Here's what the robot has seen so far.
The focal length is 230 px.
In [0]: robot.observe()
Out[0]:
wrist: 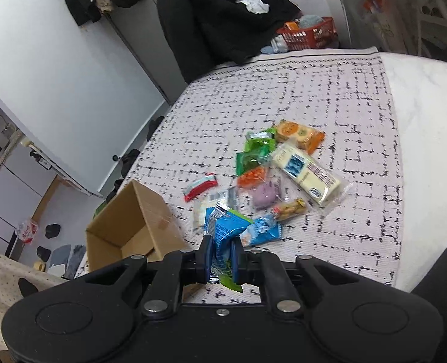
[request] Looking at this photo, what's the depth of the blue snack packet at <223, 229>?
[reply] Measured from the camera, the blue snack packet at <223, 229> is 13.8 cm away.
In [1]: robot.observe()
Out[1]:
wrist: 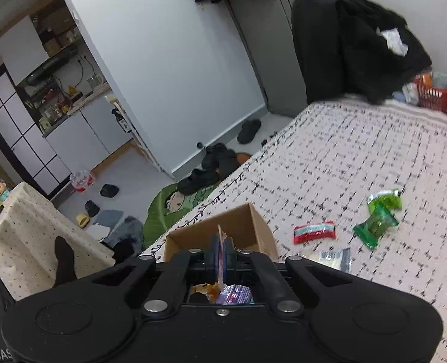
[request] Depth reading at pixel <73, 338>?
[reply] Pixel <73, 338> has a depth from the camera of 3.5 cm.
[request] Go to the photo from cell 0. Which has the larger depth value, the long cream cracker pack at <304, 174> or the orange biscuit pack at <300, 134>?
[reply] Depth comparison of the long cream cracker pack at <304, 174> and the orange biscuit pack at <300, 134>: the farther is the orange biscuit pack.
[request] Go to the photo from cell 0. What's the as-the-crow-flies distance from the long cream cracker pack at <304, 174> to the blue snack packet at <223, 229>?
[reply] The vector from the long cream cracker pack at <304, 174> to the blue snack packet at <223, 229> has a length of 21.4 cm.
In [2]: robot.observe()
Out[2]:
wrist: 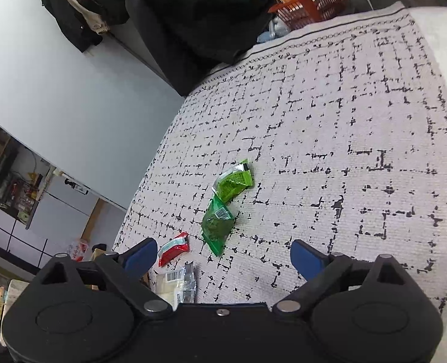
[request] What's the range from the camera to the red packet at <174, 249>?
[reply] The camera is separated from the red packet at <174, 249> by 32.0 cm.
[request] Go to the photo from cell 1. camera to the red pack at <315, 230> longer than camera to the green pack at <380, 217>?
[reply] Yes
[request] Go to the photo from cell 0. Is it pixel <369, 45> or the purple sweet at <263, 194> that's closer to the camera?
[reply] When pixel <369, 45> and the purple sweet at <263, 194> are compared by distance to the camera, the closer is the purple sweet at <263, 194>.
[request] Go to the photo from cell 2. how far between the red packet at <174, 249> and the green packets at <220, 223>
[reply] The Euclidean distance from the red packet at <174, 249> to the green packets at <220, 223> measures 10.5 cm.
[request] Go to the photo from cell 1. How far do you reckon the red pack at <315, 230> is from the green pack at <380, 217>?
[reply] The actual distance between the red pack at <315, 230> and the green pack at <380, 217> is close to 11.2 cm.
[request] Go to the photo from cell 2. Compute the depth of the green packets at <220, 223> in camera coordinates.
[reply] As far as I can tell, the green packets at <220, 223> are 26.0 cm from the camera.
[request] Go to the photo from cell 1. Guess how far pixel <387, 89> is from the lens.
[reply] The estimated depth of pixel <387, 89> from the camera is 50.5 cm.
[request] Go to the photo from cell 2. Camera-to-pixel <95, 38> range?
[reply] The photo places pixel <95, 38> at a depth of 103.5 cm.
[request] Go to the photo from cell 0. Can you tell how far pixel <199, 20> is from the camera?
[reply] The depth of pixel <199, 20> is 56.9 cm.
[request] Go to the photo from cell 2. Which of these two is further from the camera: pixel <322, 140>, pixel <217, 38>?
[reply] Checking pixel <322, 140> against pixel <217, 38>, the farther from the camera turns out to be pixel <217, 38>.
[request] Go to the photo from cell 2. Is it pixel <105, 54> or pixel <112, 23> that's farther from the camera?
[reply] Ranking pixel <105, 54> and pixel <112, 23> by depth, the farther comes out as pixel <105, 54>.
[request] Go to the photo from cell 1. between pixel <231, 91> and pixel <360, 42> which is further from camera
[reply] Of the two, pixel <231, 91> and pixel <360, 42>, the farther is pixel <231, 91>.
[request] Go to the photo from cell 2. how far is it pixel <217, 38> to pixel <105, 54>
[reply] The straight-line distance between pixel <217, 38> and pixel <105, 54> is 123.0 cm.
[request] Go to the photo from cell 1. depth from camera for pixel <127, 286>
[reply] The distance between the lens and pixel <127, 286> is 6.4 cm.
